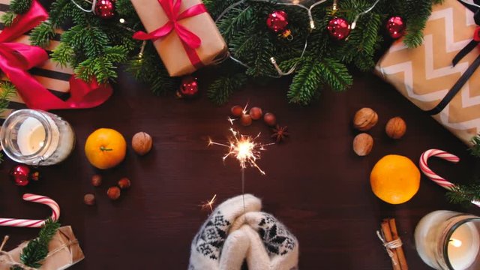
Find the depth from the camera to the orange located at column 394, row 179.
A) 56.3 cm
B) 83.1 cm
B) 83.1 cm
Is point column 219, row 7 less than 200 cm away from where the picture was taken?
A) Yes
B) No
A) Yes
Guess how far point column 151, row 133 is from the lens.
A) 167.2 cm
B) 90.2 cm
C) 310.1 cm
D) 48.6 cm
B) 90.2 cm
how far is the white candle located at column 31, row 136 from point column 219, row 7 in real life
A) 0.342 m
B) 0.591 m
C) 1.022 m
A) 0.342 m
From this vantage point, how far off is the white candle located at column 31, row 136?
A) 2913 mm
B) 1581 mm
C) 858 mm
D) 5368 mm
C) 858 mm
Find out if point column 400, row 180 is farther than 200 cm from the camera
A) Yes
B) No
B) No
